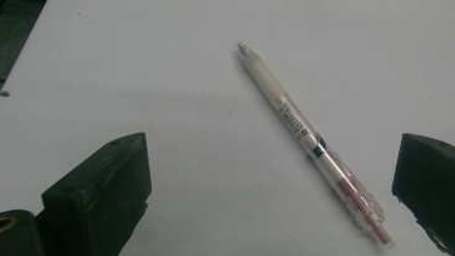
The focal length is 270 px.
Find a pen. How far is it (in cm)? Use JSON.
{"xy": [364, 207], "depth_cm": 13.7}
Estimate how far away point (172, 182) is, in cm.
13.3
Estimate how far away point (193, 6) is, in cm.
21.6
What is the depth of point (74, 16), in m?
0.18
